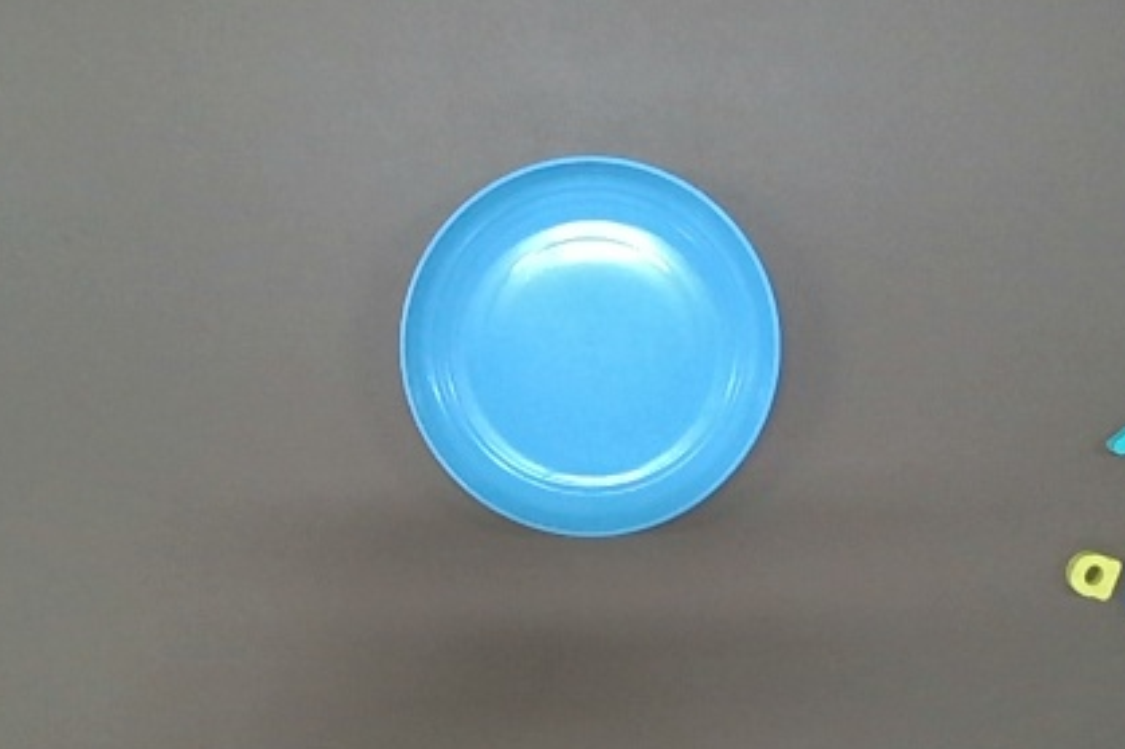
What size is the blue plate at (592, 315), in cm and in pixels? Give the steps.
Real span ≈ 19.7 cm
Edges: (401, 347), (779, 347)
Span in pixels = 779 - 401 = 378 px
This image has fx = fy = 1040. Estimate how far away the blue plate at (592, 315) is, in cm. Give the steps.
Distance = focal length · real span / span in pixels = 1040 · 19.7 / 378 = 54.2 cm
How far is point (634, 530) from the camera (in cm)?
55.1
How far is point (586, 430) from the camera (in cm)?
56.4
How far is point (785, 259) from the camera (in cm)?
55.4
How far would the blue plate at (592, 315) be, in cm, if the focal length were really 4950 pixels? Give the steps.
Distance = focal length · real span / span in pixels = 4950 · 19.7 / 378 = 258.0 cm
